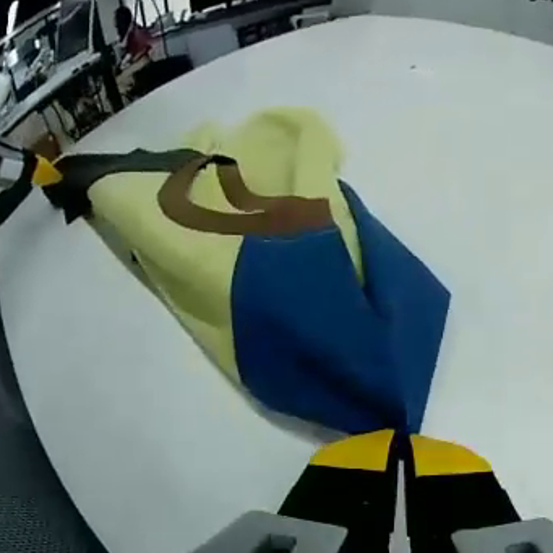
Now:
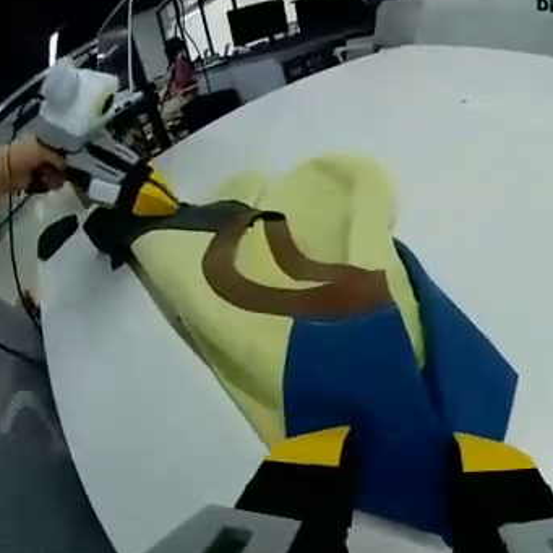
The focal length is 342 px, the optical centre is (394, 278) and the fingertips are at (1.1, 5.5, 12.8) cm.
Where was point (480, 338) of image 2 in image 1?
[414, 259]
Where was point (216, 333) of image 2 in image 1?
[169, 253]
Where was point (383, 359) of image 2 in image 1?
[326, 273]
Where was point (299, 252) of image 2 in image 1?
[248, 190]
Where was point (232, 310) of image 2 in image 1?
[185, 232]
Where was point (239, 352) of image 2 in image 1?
[190, 268]
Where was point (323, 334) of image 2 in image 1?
[271, 249]
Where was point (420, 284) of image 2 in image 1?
[359, 214]
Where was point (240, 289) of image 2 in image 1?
[193, 215]
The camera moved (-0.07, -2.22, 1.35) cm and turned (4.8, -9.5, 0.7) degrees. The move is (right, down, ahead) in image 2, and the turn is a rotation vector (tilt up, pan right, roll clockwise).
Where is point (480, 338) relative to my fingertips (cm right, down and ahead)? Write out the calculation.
Same point in image 1: (414, 259)
Lens distortion: small
Corrected for the turn = (414, 259) rotated by (-4.8, 9.5, -0.7) degrees = (472, 287)
Disparity in y = 287 − 338 = -51 px
Pixels from centre = 287 − 278 = 9 px
Depth = (focal length × move down − pixels from centre × move ahead) ÷ disparity = (342 × (-2.22) − 9 × 1.35) ÷ (-51) = (-759.24 − 12.15) ÷ (-51) = -771.39 ÷ (-51) = 15.1 cm
Right of the camera = (x − centre x) × depth ÷ focal length = (480 − 394) × 15.1 ÷ 342 = 3.8 cm
Down from the camera = (y − centre y) × depth ÷ focal length = (338 − 278) × 15.1 ÷ 342 = 2.6 cm
From the fingertips = (right, down, depth) − fingertips = (3.8, 2.6, 15.1) − (1.1, 5.5, 12.8) = (2.7, -2.9, 2.3) cm
Between the fingers? no
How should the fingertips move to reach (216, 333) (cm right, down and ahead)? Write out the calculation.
Same point in image 1: (169, 253)
Lens distortion: too large to triangulate
Depth ≈ 15.4 cm
Right of the camera ≈ -8.9 cm
Down from the camera ≈ 2.8 cm
From the fingertips = (right, down, depth) − fingertips = (-8.9, 2.8, 15.4) − (1.1, 5.5, 12.8) = (-10.0, -2.7, 2.6) cm
Between the fingers? no
